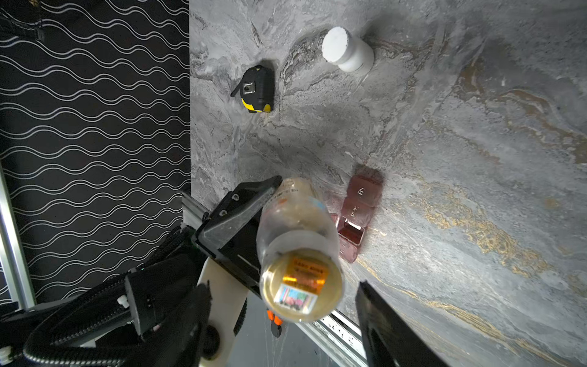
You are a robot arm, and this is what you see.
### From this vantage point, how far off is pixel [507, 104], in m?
Looks like 0.187 m.

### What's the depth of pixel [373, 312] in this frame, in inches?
3.1 in or so.

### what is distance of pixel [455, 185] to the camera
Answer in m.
Maybe 0.220 m.

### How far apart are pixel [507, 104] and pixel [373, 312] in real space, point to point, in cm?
23.1 cm

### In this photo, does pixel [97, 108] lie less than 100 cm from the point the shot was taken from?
Yes

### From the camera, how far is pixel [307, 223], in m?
Approximately 0.107 m.

